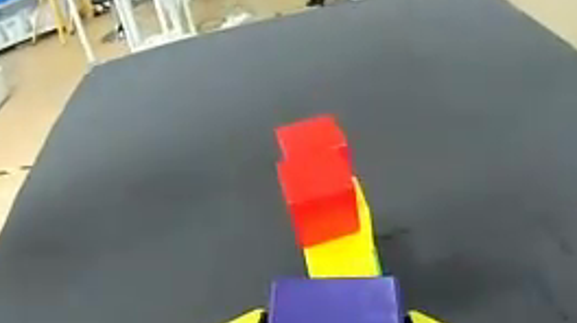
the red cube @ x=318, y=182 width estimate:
3.0 cm
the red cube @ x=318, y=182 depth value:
20.1 cm
